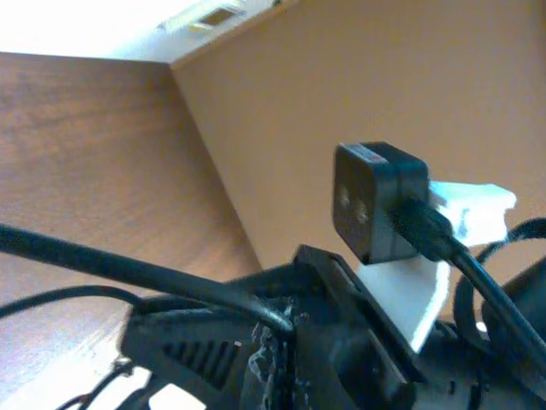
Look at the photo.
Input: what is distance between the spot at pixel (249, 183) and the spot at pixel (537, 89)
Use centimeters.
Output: ~64.8 cm
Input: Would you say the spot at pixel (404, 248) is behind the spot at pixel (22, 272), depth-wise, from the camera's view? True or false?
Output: false
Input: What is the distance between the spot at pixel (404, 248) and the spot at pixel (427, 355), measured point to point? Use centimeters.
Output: ~5.5 cm
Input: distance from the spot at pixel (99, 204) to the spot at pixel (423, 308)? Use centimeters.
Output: ~56.0 cm
